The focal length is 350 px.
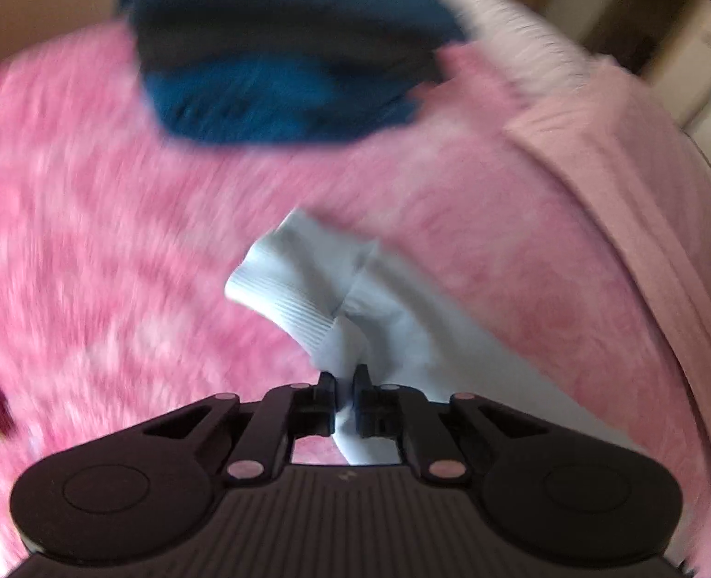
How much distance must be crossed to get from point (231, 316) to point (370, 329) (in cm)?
6.6

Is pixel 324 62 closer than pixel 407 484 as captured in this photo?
No

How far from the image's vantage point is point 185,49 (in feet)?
0.42

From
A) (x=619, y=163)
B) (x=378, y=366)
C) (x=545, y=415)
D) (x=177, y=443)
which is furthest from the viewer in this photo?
(x=619, y=163)

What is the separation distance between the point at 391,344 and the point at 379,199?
99 millimetres

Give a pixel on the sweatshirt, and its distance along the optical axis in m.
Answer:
[353,316], 0.169 m

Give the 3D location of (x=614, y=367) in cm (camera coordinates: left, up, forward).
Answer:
(-23.7, -7.0, 25.1)

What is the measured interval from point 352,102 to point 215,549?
0.23 m

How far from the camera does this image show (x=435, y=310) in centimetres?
18.8

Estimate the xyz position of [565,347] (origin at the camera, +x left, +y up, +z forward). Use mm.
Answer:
(-163, -44, 235)

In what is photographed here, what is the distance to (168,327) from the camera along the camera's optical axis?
13.9 cm

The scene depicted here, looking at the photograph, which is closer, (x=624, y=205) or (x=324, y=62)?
(x=324, y=62)

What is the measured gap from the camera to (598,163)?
30.4 centimetres

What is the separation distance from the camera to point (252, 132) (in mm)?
194

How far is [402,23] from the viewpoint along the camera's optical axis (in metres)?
0.17

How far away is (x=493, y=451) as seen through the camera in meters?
0.07

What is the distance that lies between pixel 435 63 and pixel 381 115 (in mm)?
59

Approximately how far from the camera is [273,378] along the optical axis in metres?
0.15
